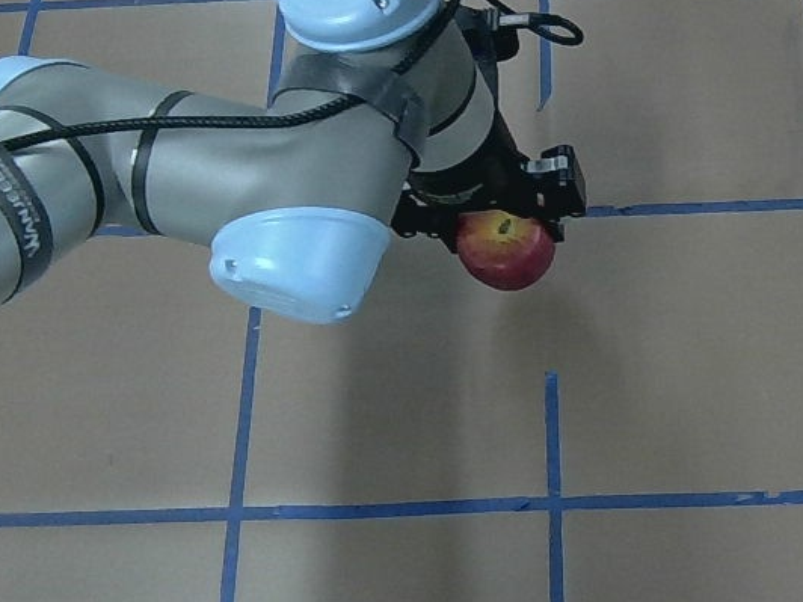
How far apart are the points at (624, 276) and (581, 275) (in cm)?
3.4
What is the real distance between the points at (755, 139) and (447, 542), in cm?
41.9
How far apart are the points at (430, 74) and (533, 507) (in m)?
0.38
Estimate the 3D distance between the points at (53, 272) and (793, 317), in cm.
61.3
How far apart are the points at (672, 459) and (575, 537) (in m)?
0.09
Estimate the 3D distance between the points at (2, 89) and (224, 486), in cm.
39.2
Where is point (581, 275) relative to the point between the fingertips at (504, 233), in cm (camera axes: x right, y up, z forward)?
6.2, -3.5, 6.1
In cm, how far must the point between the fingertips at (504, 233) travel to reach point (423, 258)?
10.1
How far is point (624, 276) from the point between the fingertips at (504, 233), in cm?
11.8
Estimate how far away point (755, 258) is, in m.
0.86
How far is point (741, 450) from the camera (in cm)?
79.5
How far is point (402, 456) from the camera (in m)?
0.80
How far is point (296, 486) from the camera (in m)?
0.80
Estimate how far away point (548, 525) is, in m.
0.78
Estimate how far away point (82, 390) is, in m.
0.84
